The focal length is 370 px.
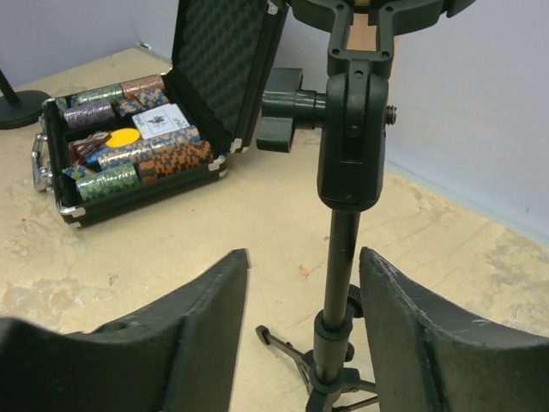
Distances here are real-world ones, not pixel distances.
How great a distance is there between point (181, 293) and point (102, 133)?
1.870 ft

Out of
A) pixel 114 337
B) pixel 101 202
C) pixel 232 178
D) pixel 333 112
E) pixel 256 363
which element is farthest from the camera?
pixel 232 178

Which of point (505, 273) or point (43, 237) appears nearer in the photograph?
point (505, 273)

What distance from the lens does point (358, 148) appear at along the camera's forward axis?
0.10 m

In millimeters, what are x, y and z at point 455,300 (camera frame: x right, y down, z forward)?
(186, 98, 367)

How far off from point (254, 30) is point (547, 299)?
44.3cm

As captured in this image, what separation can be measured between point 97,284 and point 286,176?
26.6 centimetres

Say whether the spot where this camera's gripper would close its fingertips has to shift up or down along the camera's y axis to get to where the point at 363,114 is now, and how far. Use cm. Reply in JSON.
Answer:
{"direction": "up", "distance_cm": 5.3}

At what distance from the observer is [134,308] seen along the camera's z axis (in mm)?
390

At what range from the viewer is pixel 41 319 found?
1.273ft

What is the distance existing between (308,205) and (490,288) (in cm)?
23.0

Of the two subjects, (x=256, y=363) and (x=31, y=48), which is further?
(x=31, y=48)

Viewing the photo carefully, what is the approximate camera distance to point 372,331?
0.376 feet

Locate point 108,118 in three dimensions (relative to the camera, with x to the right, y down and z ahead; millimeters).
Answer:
(-258, -136, 605)

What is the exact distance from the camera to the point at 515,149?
0.41m

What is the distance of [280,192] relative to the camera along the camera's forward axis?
50.1 centimetres

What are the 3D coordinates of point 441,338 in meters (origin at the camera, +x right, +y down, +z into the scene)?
(0.028, 0.023, 0.061)

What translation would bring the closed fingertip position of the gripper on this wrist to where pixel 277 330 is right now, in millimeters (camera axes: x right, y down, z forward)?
(-7, 93, 213)

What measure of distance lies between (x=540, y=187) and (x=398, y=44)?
0.802ft

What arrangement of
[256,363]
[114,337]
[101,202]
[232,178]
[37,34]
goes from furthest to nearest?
[37,34]
[232,178]
[101,202]
[256,363]
[114,337]

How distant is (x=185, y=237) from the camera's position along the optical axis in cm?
45.5

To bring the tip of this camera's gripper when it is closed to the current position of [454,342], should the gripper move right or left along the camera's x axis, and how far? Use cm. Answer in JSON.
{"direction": "right", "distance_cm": 1.7}

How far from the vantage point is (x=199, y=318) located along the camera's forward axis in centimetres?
8.4

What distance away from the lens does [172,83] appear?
25.94 inches

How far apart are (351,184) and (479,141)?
1.343 ft

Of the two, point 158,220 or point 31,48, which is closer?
point 158,220

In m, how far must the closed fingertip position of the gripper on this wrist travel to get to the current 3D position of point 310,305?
0.24
